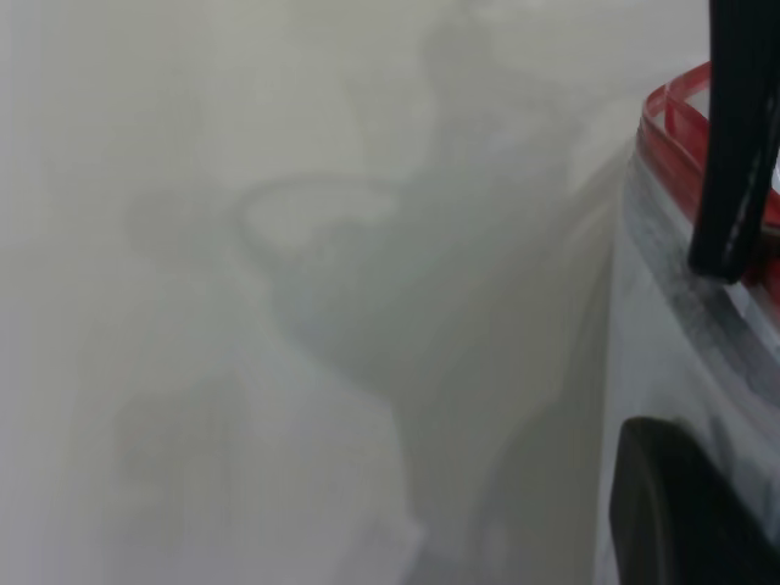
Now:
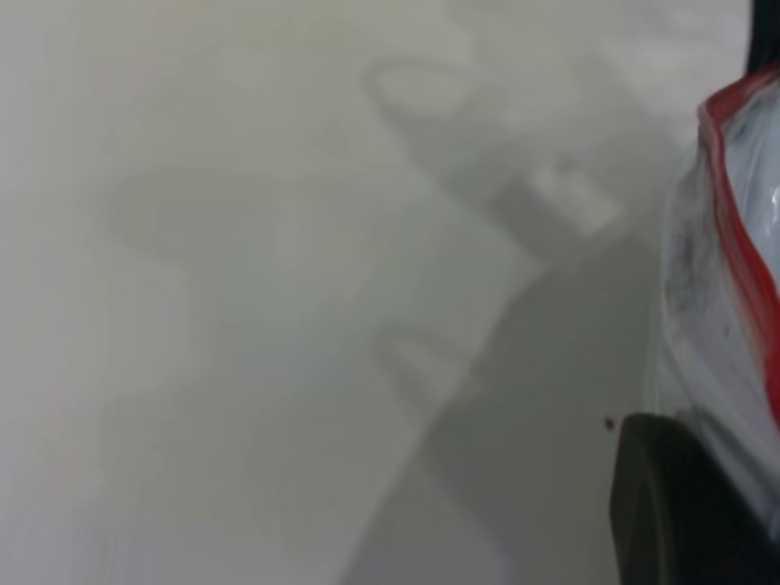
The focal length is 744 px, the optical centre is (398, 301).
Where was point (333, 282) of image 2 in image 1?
[310, 389]
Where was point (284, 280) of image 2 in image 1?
[258, 394]
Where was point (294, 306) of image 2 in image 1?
[270, 421]
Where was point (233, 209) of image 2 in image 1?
[199, 319]
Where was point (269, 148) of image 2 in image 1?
[234, 246]
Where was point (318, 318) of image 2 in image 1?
[297, 432]
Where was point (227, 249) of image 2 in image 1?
[195, 366]
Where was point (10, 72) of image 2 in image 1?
out of view
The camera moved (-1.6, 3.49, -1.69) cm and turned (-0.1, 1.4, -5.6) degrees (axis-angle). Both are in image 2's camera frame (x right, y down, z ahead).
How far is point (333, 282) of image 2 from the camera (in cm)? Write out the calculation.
In image 1: (310, 389)
Lens distortion: small
With the camera's turn undone = (310, 389) rotated by (0.1, -1.4, 5.6) degrees = (283, 378)
Shift in y = 378 - 282 = 96 px
Pixels from centre = 378 - 301 = 77 px
Depth = (focal length * move down - pixels from centre * move ahead) / shift = (744 * 3.49 - 77 * (-1.69)) / 96 = (2596.56 - (-130.13)) / 96 = 2726.69 / 96 = 28.4 cm
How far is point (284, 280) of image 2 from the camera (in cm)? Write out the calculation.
In image 1: (258, 394)
Lens distortion: small
With the camera's turn undone = (258, 394) rotated by (0.1, -1.4, 5.6) degrees = (231, 378)
Shift in y = 378 - 280 = 98 px
Pixels from centre = 378 - 301 = 77 px
Depth = (focal length * move down - pixels from centre * move ahead) / shift = (744 * 3.49 - 77 * (-1.69)) / 98 = (2596.56 - (-130.13)) / 98 = 2726.69 / 98 = 27.8 cm
